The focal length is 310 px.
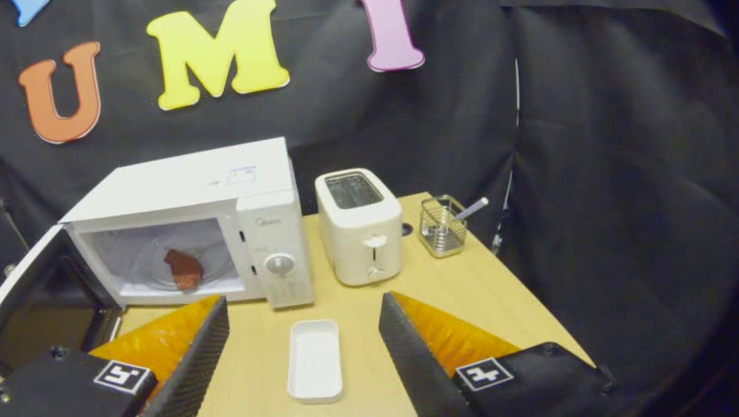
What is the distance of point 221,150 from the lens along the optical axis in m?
0.56

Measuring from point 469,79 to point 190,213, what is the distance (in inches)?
34.50

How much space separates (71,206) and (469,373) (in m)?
1.09

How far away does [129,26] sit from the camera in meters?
0.48

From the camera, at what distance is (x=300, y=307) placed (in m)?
0.51

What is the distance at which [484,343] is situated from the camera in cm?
9.8

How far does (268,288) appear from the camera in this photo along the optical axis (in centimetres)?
45.2

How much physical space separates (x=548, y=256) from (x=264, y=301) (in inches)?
37.16

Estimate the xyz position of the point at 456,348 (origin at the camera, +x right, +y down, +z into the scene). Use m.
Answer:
(0.035, 0.057, 0.098)

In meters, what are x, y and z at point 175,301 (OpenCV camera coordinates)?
(-0.349, 0.211, 0.467)

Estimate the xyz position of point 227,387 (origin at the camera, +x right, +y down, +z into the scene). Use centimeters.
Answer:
(-18.2, 30.8, 34.1)

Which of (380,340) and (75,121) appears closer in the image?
(380,340)

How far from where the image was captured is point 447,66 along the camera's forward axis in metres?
0.81

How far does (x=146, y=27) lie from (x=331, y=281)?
86.6 centimetres

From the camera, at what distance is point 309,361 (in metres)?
0.40

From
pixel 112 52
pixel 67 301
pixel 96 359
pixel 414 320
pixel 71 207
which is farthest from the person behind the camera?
pixel 71 207

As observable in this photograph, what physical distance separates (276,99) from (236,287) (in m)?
0.55

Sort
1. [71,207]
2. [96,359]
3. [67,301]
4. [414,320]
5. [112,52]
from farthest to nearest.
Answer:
1. [71,207]
2. [112,52]
3. [67,301]
4. [414,320]
5. [96,359]

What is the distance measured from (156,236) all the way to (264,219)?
427mm

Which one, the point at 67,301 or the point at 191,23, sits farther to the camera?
the point at 191,23

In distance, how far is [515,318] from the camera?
44.6cm

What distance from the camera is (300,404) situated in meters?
0.33

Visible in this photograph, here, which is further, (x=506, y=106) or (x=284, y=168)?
(x=506, y=106)
